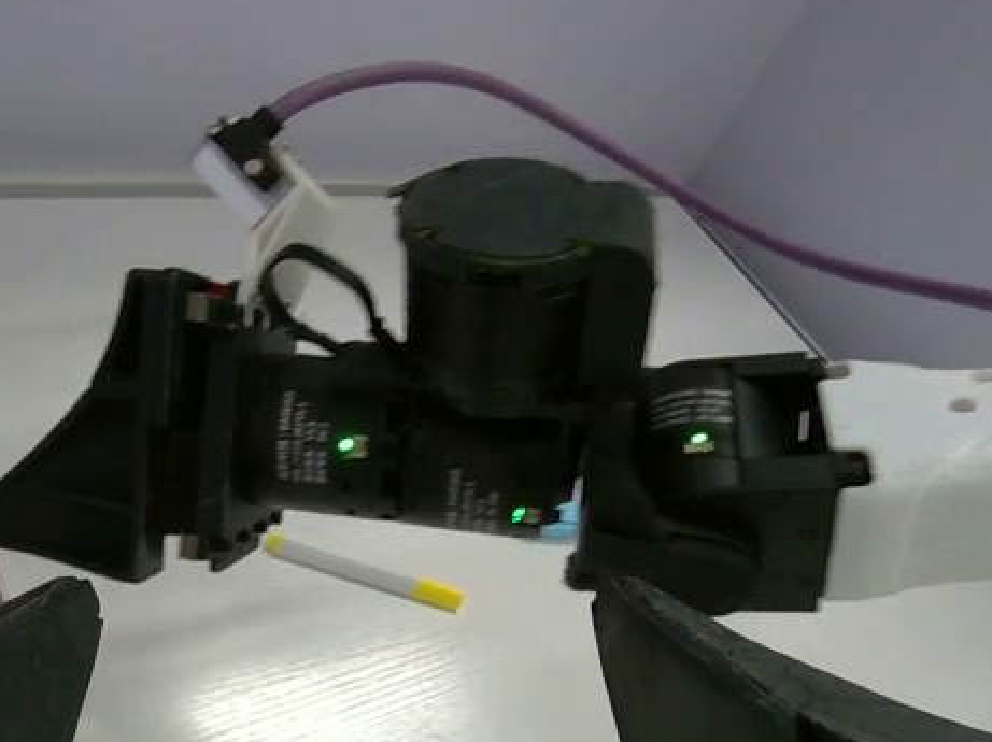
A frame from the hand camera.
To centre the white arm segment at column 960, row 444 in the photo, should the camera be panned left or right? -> Right.
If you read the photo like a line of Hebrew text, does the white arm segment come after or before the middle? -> Before.
